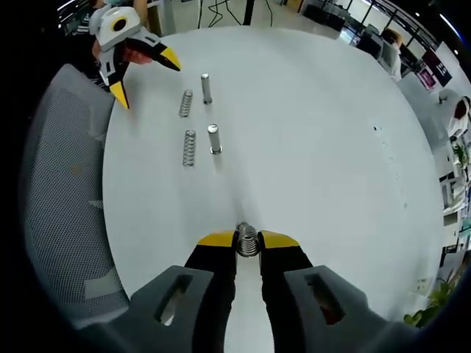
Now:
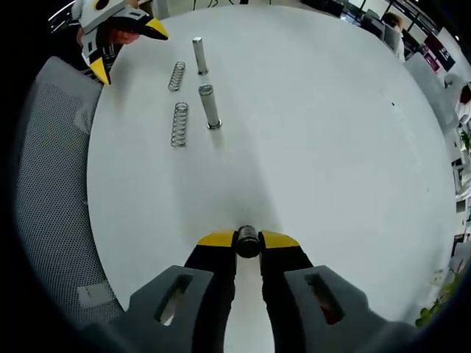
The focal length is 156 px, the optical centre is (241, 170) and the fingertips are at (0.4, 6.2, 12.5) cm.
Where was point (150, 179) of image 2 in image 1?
[164, 190]
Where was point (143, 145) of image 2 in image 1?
[157, 162]
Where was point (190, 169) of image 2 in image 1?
[196, 184]
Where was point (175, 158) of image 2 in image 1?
[184, 175]
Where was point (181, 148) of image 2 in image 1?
[190, 167]
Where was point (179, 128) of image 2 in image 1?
[189, 151]
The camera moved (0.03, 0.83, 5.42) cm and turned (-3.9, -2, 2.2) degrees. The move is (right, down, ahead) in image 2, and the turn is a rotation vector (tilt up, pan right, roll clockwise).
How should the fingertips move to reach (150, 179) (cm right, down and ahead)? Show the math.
Same point in image 1: (164, 190)
Lens distortion: too large to triangulate
Depth ≈ 14.6 cm
Right of the camera ≈ -9.7 cm
Down from the camera ≈ 1.0 cm
Offset = (right, down, depth) − fingertips = (-9.7, 1.0, 14.6) − (0.4, 6.2, 12.5) = (-10.1, -5.2, 2.1) cm
Between the fingers? no
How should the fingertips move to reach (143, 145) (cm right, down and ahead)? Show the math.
Same point in image 1: (157, 162)
Lens distortion: too large to triangulate
Depth ≈ 15.8 cm
Right of the camera ≈ -11.7 cm
Down from the camera ≈ -3.0 cm
Offset = (right, down, depth) − fingertips = (-11.7, -3.0, 15.8) − (0.4, 6.2, 12.5) = (-12.1, -9.2, 3.3) cm
Between the fingers? no
